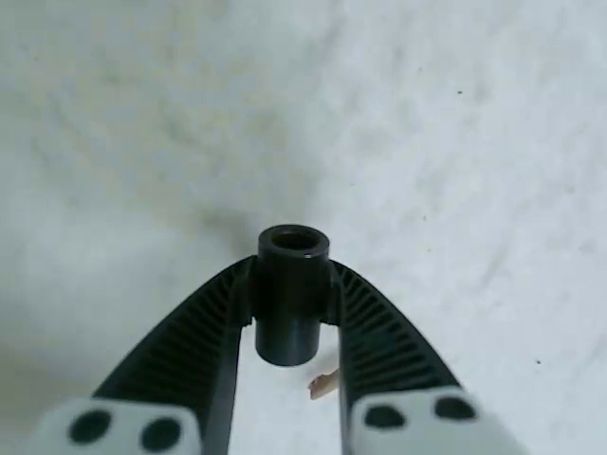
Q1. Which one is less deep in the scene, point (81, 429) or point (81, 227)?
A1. point (81, 429)

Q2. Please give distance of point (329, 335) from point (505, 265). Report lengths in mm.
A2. 70

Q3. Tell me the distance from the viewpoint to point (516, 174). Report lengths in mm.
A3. 152

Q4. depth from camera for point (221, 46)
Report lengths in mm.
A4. 133

